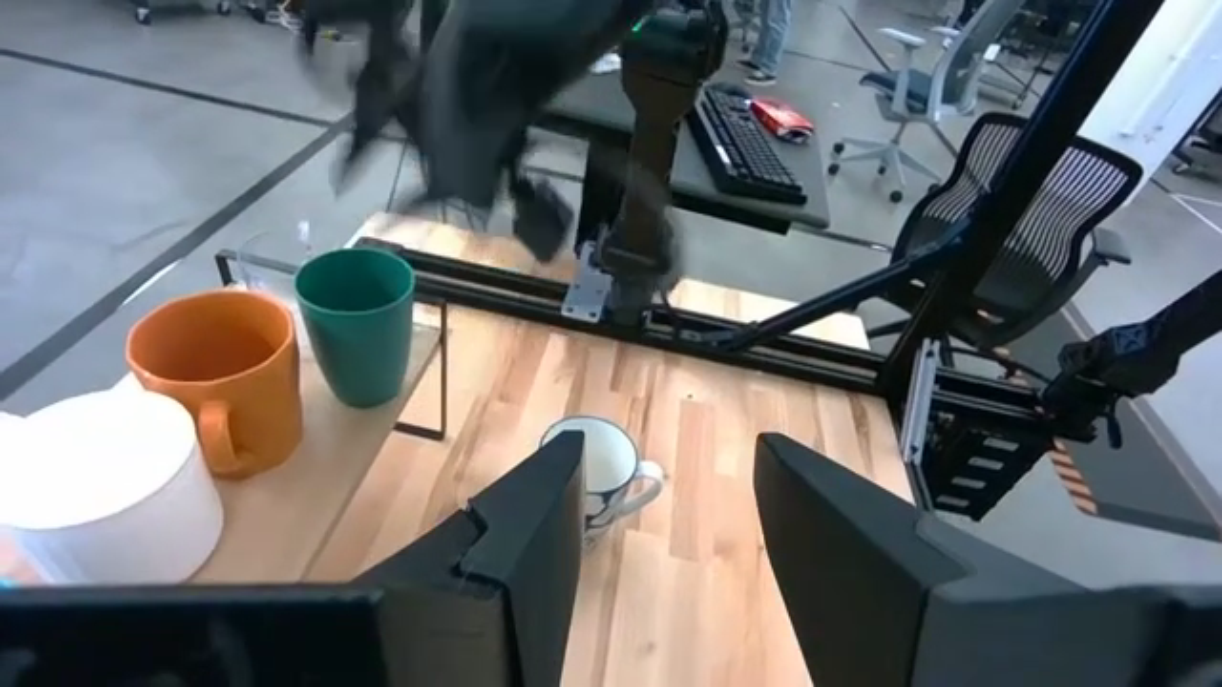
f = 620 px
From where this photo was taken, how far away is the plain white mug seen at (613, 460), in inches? approx. 21.0 inches
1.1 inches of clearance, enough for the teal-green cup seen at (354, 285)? nope
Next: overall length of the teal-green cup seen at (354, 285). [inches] approx. 4.6 inches
